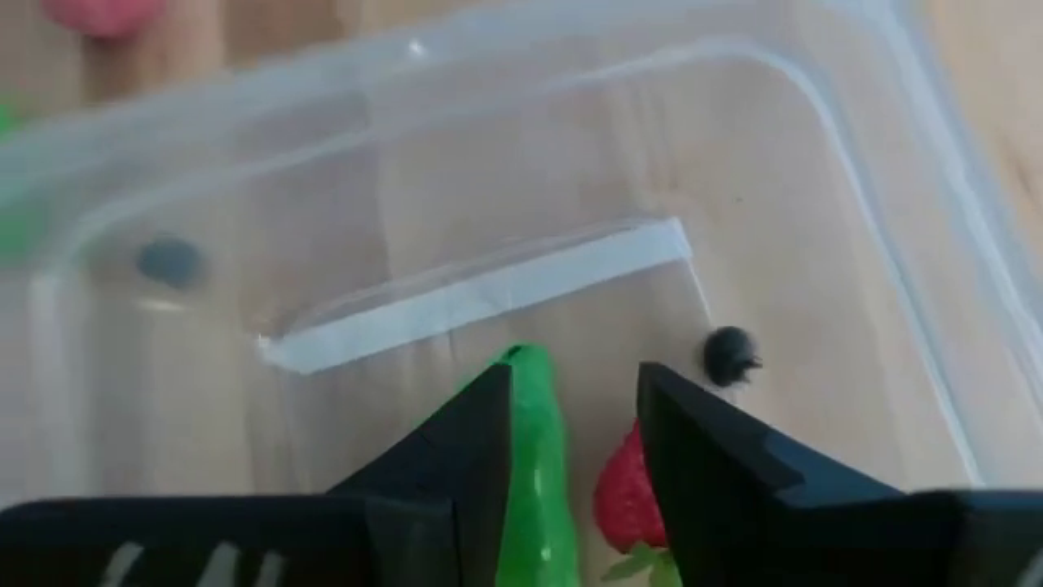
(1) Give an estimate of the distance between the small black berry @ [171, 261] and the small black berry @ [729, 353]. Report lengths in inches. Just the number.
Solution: 6.3
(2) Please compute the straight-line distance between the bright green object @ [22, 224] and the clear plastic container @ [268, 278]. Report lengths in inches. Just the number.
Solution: 2.9
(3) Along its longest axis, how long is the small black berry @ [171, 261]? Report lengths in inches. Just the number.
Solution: 0.8
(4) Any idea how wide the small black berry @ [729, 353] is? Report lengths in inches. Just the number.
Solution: 0.6
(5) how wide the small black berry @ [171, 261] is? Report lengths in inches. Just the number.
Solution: 0.5
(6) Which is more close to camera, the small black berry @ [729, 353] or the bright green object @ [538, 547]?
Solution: bright green object
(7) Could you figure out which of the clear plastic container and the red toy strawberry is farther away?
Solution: clear plastic container
